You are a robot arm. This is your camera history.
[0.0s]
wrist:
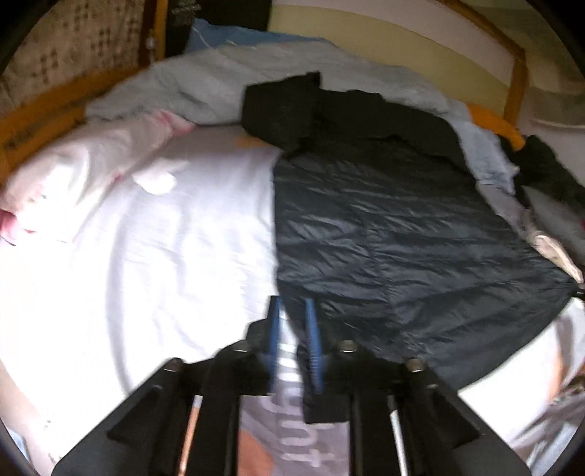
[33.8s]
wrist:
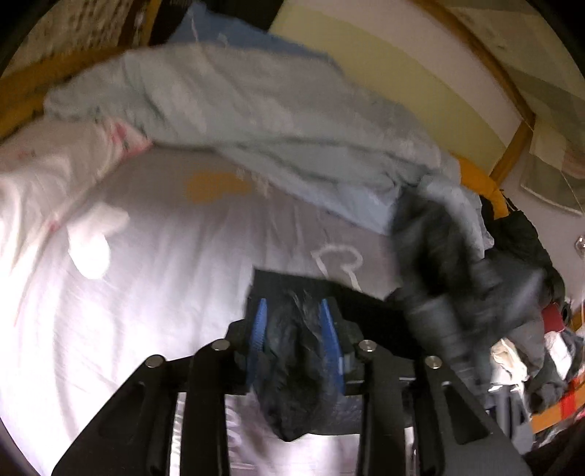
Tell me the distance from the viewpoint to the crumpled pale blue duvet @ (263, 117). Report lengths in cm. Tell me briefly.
Approximately 45.1 centimetres.
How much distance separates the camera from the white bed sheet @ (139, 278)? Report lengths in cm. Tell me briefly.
Somewhere near 23.6 centimetres.
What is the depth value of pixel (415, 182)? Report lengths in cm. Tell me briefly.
Maybe 69.0 centimetres.
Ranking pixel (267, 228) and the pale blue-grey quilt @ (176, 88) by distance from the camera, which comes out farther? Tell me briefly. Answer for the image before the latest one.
The pale blue-grey quilt @ (176, 88) is the more distant one.
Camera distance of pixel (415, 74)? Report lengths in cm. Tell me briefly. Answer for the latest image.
Maybe 67.4 centimetres.
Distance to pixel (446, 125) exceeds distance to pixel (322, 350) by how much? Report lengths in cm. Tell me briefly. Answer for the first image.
Estimated 41.4 centimetres.
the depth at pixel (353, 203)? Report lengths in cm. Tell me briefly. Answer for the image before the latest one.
I'd estimate 29.8 centimetres.
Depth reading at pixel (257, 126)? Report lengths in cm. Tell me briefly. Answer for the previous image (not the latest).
Its depth is about 49.4 centimetres.
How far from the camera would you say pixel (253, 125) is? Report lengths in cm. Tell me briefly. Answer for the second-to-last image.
I'd estimate 49.8 centimetres.
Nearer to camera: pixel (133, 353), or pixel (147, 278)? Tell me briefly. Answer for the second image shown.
Pixel (133, 353), I think.
